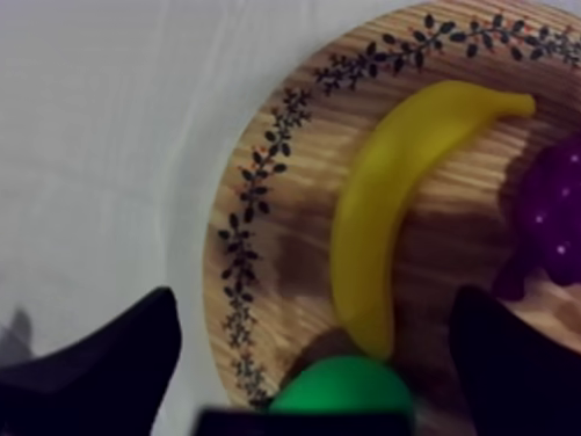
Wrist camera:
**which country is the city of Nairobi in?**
Nairobi is in Kenya.

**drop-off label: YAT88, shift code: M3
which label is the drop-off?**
YAT88

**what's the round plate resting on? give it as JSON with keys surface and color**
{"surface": "smooth flat surface", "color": "white-grey"}

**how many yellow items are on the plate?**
There is one yellow item on it.

**What distance separates the banana at pixel (393,197) from the camera?**
193 mm.

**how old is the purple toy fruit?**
Can't tell its age from a photo.

